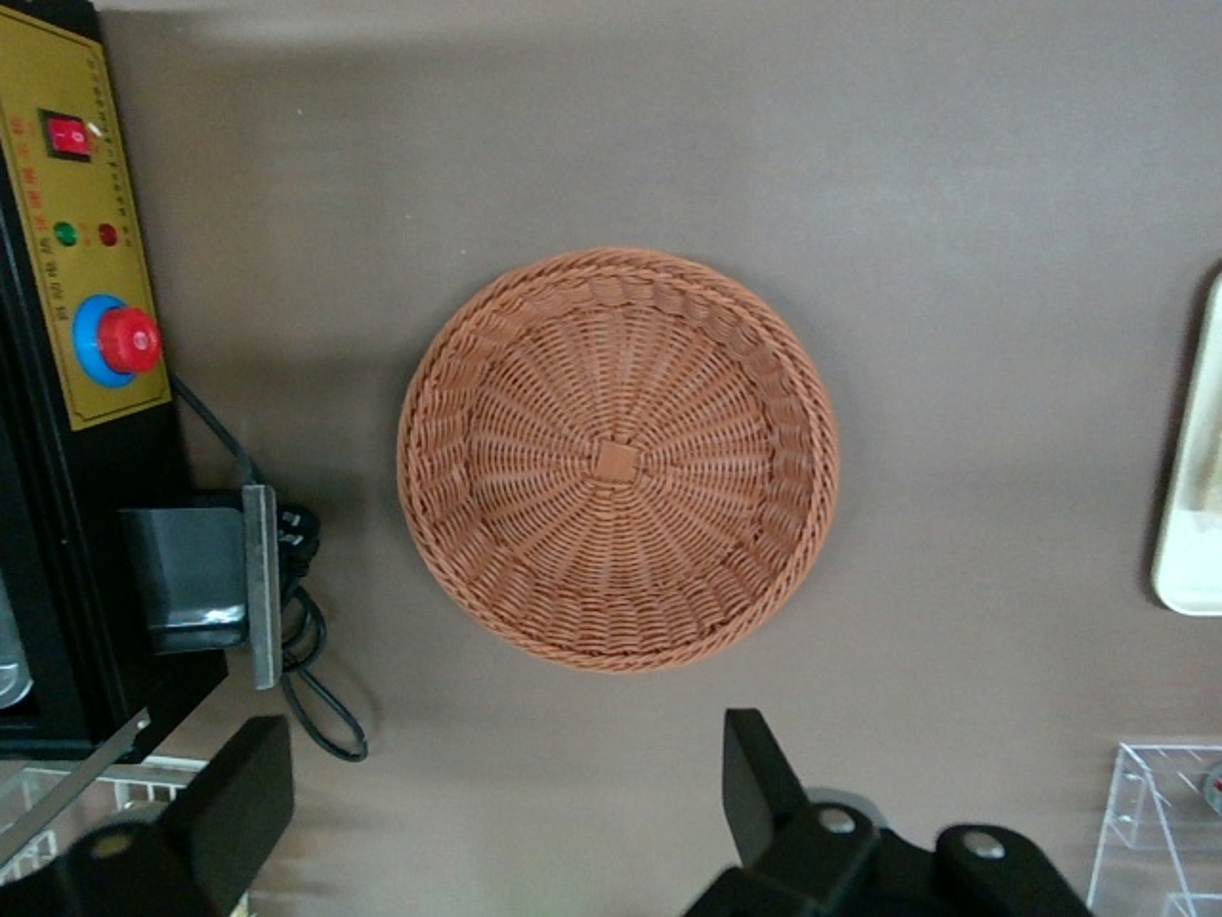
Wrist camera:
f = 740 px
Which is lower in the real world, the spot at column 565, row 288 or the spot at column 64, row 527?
the spot at column 565, row 288
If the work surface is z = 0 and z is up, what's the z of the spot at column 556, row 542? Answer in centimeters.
around 1.6 cm
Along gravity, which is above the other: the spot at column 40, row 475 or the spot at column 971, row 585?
the spot at column 40, row 475
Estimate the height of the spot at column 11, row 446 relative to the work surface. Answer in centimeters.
around 13.8 cm
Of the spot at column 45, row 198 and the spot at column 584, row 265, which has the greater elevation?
the spot at column 45, row 198
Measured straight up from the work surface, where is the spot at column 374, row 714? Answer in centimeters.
around 0.0 cm
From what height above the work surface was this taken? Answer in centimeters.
around 52.6 cm
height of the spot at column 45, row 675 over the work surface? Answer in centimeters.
around 13.4 cm
